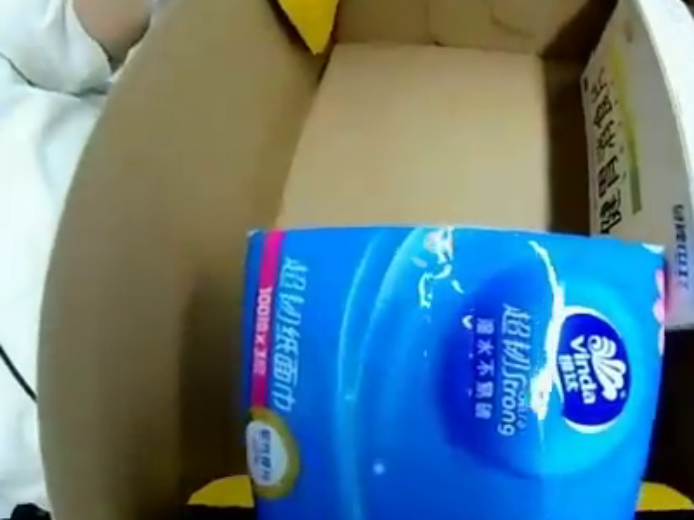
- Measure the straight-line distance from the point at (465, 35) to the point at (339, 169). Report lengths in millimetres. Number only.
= 86
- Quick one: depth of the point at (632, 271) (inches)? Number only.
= 2.3
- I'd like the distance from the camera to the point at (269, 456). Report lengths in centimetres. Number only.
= 6.4
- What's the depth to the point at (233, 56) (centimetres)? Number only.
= 9.5
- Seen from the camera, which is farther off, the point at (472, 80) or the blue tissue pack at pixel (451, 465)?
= point at (472, 80)
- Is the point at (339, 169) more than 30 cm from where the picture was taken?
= no
